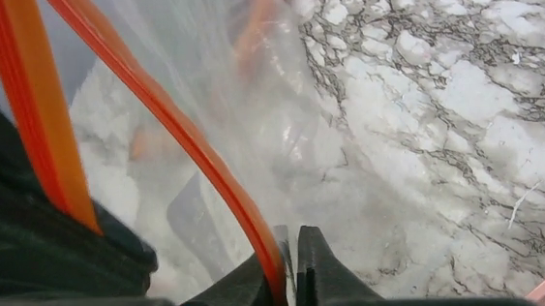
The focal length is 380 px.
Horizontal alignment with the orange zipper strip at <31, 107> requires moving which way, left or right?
From what I can see, left.
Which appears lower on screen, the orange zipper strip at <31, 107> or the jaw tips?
In the image, the jaw tips appear lower than the orange zipper strip at <31, 107>.
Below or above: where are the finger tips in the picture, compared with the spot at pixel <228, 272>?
In the picture, the finger tips are above the spot at pixel <228, 272>.
